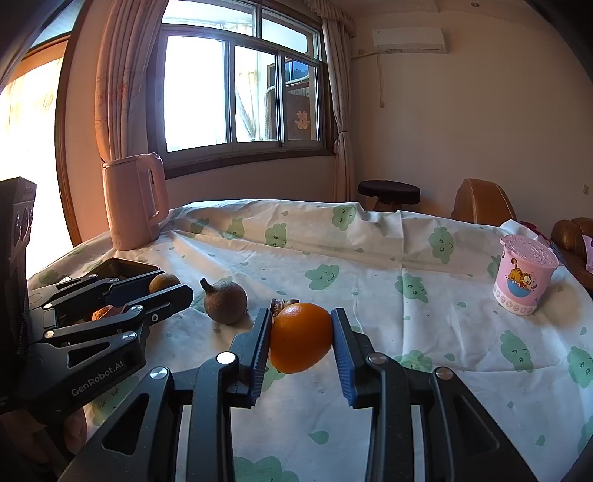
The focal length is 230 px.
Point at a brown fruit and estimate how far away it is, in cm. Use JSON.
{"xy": [225, 300], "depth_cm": 21.7}
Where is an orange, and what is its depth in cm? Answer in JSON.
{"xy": [301, 328], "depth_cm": 10.5}
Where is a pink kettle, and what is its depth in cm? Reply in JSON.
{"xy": [136, 203], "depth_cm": 41.3}
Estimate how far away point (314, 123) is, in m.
2.07
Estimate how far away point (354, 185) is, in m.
2.33
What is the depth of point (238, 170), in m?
1.44
